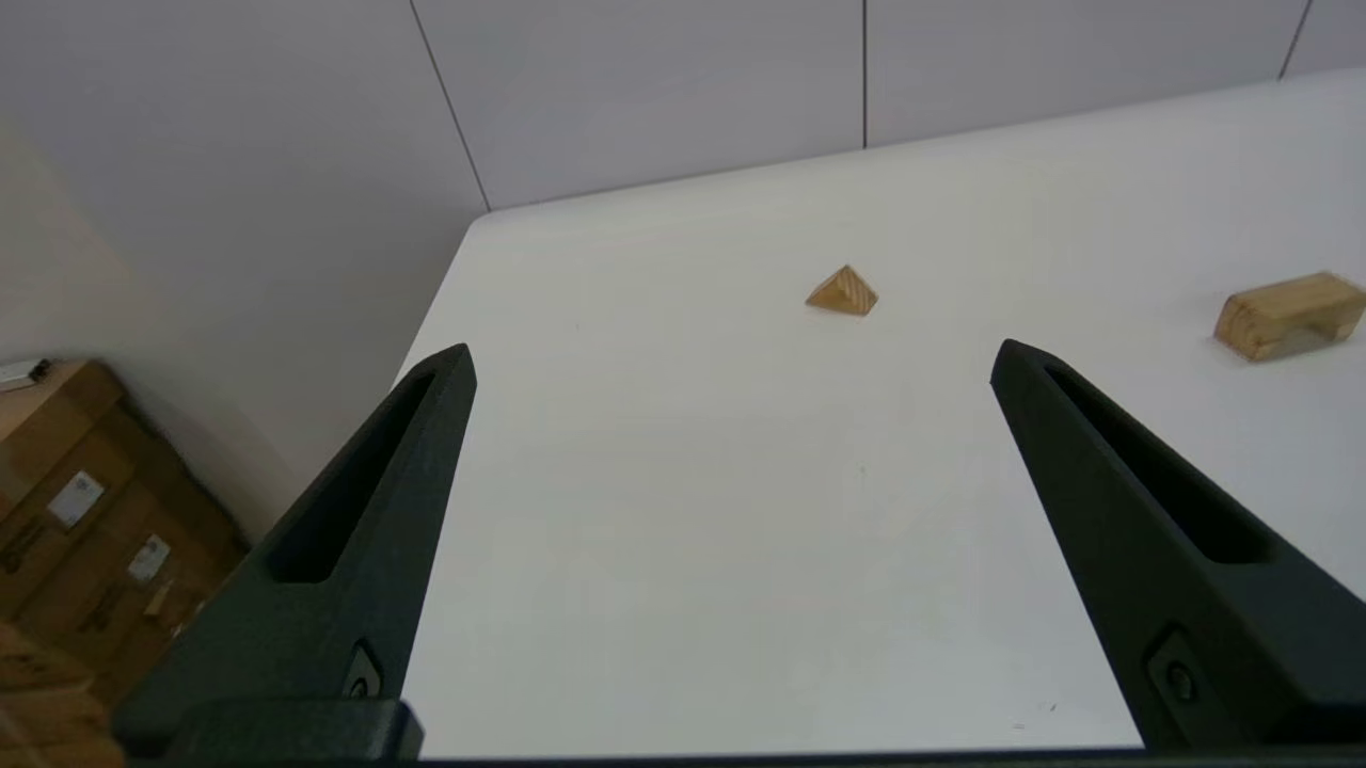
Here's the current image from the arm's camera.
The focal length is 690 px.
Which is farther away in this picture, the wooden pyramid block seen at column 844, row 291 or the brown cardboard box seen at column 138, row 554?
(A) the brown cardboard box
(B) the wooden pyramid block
(A) the brown cardboard box
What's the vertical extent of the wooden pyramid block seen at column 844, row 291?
2.0 cm.
